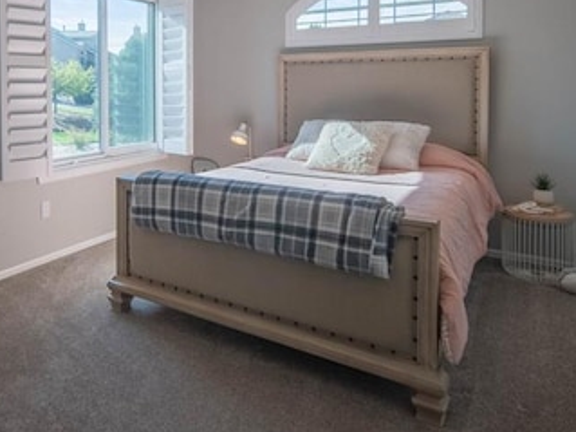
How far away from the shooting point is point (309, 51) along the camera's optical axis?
15.5 ft

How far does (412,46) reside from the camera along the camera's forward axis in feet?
14.4

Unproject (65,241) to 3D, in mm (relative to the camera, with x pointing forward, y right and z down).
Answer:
(3962, -1672, 194)

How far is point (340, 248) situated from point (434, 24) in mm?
2643

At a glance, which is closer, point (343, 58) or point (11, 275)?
point (11, 275)

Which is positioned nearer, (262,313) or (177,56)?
(262,313)

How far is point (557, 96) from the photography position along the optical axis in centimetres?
414

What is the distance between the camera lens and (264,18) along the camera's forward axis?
15.8ft

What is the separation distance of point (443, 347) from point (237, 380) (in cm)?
83

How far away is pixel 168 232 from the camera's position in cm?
276

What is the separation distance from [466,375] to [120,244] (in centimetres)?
180

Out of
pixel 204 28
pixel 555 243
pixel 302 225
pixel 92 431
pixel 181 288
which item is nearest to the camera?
pixel 92 431

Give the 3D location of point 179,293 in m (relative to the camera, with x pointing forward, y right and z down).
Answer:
(2.85, -0.57, 0.40)

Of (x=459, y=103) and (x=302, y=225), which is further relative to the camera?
(x=459, y=103)

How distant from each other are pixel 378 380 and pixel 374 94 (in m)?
2.51

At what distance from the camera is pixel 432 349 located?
2.29 metres

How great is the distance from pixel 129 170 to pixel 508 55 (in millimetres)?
2953

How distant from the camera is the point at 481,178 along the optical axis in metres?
4.01

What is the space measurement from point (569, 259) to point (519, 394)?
6.03 ft

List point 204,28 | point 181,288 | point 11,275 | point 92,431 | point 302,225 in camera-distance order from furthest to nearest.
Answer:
point 204,28, point 11,275, point 181,288, point 302,225, point 92,431

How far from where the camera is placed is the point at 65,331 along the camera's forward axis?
2755 mm

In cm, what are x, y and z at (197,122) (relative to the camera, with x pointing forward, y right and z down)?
(522, -88, -90)

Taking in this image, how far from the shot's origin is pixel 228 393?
233cm
